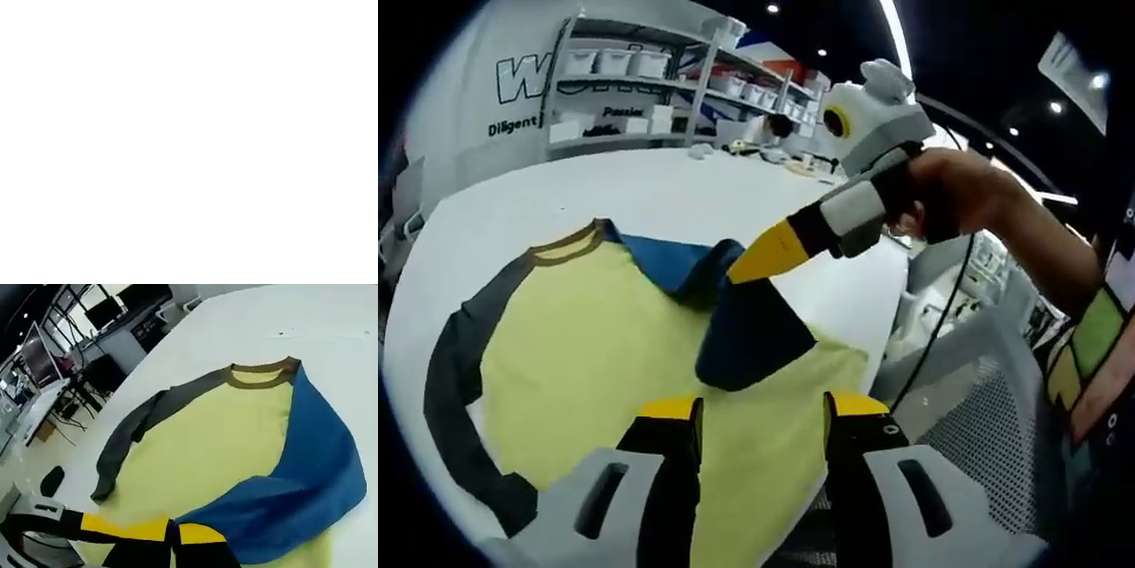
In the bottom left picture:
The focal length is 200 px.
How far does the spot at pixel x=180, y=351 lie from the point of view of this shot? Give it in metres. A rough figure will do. 0.57 metres
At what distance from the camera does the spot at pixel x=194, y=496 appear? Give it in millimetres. 242 millimetres
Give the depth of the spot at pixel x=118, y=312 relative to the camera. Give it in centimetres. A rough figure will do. 248 centimetres
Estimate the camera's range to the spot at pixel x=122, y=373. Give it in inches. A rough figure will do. 95 inches
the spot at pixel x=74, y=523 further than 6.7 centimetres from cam Yes
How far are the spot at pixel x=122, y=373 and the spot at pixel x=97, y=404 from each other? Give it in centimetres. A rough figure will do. 176 centimetres
